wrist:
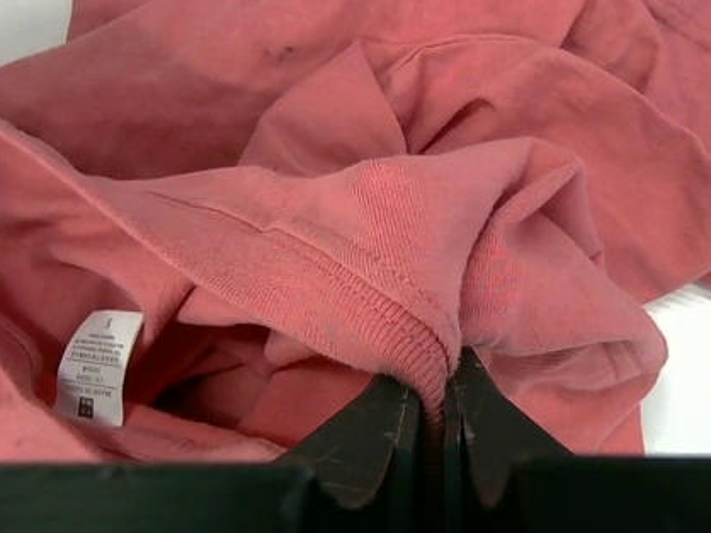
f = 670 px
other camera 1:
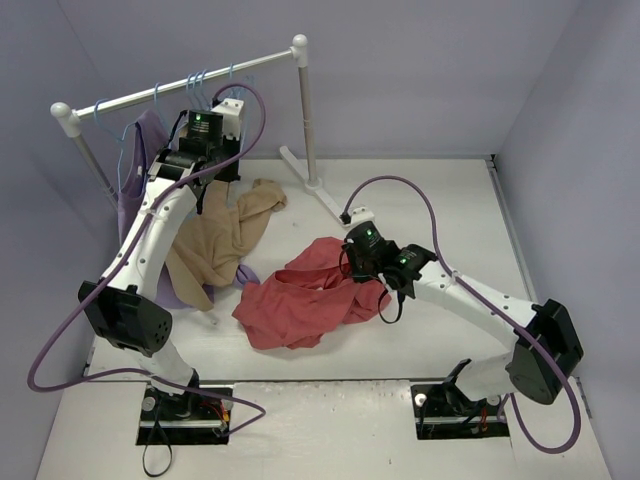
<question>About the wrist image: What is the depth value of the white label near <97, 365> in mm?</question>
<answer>184</answer>
